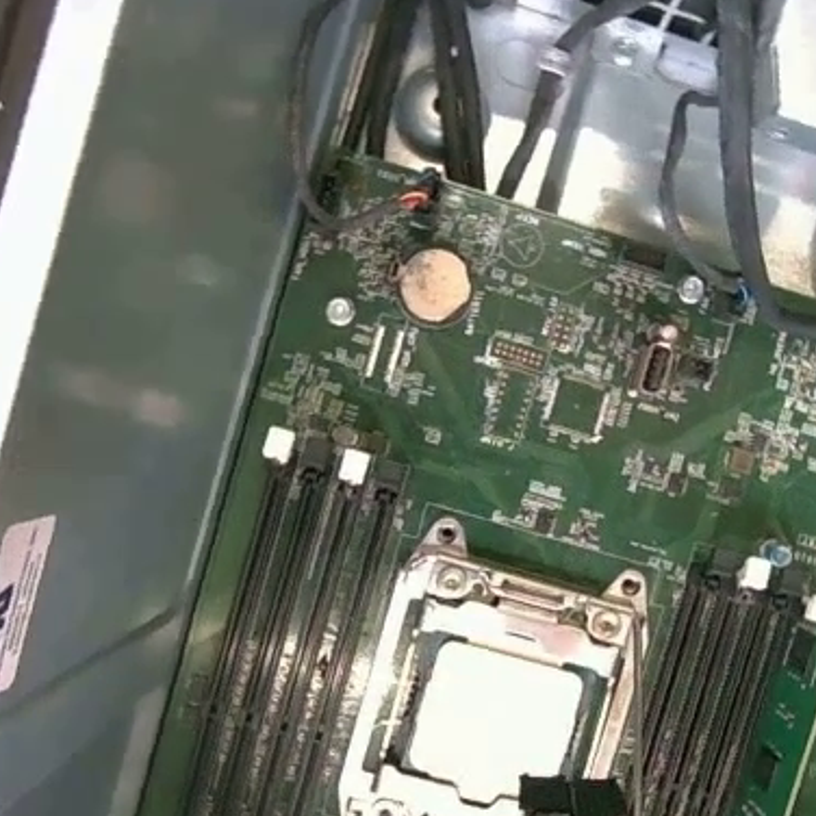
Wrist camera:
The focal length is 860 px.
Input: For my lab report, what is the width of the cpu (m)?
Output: About 0.046 metres
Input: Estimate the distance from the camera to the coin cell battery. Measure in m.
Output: About 0.242 metres
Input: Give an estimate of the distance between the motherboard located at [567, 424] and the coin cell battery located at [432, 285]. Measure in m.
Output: About 0.056 metres
